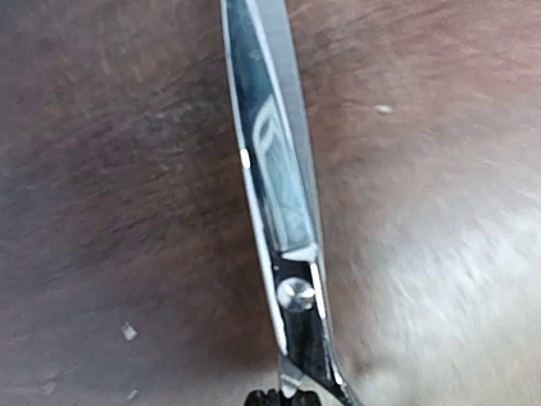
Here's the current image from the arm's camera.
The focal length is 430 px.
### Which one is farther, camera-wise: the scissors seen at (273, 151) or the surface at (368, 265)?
the surface at (368, 265)

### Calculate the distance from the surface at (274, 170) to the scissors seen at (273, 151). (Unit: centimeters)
0.3 centimeters

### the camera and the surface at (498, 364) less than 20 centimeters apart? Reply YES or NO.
YES

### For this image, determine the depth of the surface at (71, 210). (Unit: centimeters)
10.5 centimeters

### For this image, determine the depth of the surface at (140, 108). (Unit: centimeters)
9.8 centimeters

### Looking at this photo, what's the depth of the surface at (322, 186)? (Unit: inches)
4.0 inches

